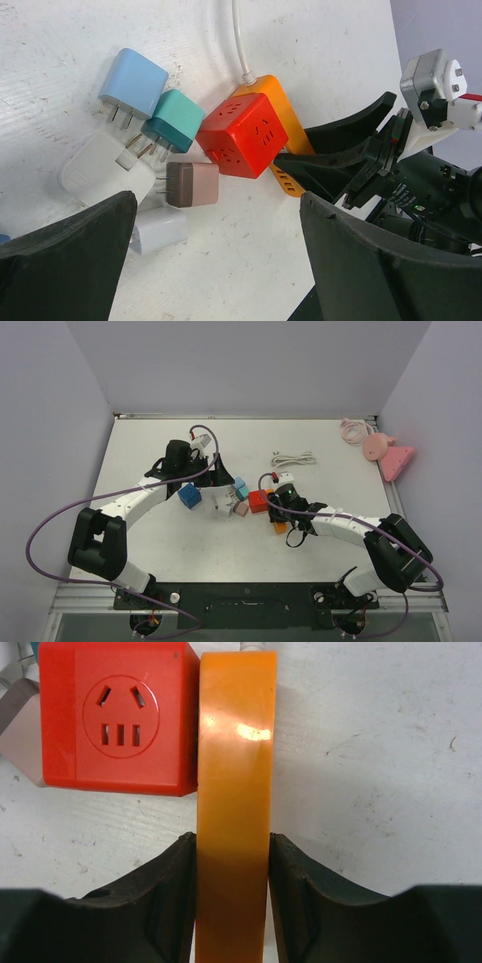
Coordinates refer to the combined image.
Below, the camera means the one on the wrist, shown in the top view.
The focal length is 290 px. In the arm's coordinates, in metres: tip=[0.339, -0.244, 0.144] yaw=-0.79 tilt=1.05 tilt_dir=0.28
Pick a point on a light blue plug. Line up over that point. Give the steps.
Light blue plug: pixel (134, 82)
Going straight down, the gripper lands at: (132, 181)
Offset right in the image ≈ -0.003 m
Offset up in the image ≈ 0.079 m
Image right, in the arm's axes = (cos(yaw), sin(yaw)) = (cos(-0.79), sin(-0.79)) = (0.704, -0.710)
Image up, in the arm's axes = (-sin(yaw), cos(yaw)) = (0.710, 0.704)
Move = offset right · image right + offset up · image up = -0.003 · (0.704, -0.710) + 0.079 · (0.710, 0.704) = (0.054, 0.058) m
Target = tip + move = (0.339, -0.244) + (0.054, 0.058) = (0.393, -0.186) m
Distance to move = √(0.054² + 0.058²) = 0.079 m
Already lined up (within 0.02 m)? 0.079 ≥ 0.02, so no
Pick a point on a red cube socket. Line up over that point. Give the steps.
Red cube socket: pixel (244, 134)
Going straight down, the gripper lands at: (132, 181)
Offset right in the image ≈ 0.083 m
Offset up in the image ≈ 0.040 m
Image right, in the arm's axes = (cos(yaw), sin(yaw)) = (cos(-0.79), sin(-0.79)) = (0.704, -0.710)
Image up, in the arm's axes = (-sin(yaw), cos(yaw)) = (0.710, 0.704)
Move = offset right · image right + offset up · image up = 0.083 · (0.704, -0.710) + 0.040 · (0.710, 0.704) = (0.087, -0.031) m
Target = tip + move = (0.339, -0.244) + (0.087, -0.031) = (0.426, -0.275) m
Distance to move = √(0.087² + (-0.031)²) = 0.092 m
Already lined up (within 0.02 m)? 0.092 ≥ 0.02, so no
